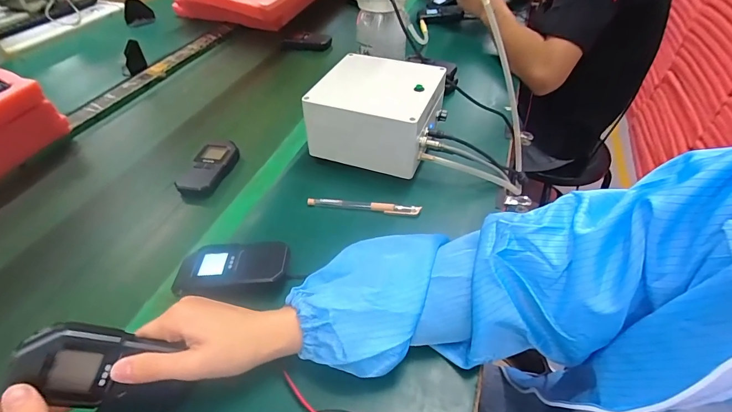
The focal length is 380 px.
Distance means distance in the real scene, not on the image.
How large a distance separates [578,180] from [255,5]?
89.7 centimetres

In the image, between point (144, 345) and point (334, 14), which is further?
point (334, 14)

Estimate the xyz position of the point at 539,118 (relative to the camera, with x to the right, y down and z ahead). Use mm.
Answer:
(387, -195, 857)

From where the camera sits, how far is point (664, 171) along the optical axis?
0.273m

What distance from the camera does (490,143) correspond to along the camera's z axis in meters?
0.632

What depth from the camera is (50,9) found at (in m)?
0.926

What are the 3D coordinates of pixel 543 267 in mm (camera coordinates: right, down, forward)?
(147, 51, 317)

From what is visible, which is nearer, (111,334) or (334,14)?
(111,334)

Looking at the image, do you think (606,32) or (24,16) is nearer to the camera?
(606,32)

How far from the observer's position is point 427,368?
0.361 metres

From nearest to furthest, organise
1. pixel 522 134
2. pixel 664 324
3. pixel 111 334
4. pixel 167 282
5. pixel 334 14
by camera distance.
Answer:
pixel 664 324 < pixel 111 334 < pixel 167 282 < pixel 522 134 < pixel 334 14

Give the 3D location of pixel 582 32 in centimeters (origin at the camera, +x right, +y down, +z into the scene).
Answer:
(39.0, -31.3, 69.0)

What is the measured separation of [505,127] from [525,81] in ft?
0.565

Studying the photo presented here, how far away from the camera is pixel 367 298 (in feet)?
1.076

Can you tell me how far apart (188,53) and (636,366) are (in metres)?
0.930

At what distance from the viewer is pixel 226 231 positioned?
47.9 centimetres

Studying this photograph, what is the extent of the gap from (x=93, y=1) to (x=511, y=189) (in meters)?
1.163

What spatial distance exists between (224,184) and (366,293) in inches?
12.75

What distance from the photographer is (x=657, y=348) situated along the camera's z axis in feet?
0.837

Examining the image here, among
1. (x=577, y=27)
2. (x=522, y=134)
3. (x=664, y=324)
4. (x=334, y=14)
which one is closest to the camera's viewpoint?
(x=664, y=324)

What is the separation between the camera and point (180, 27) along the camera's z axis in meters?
0.975

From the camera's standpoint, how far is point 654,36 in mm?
760

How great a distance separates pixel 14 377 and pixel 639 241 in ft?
1.470
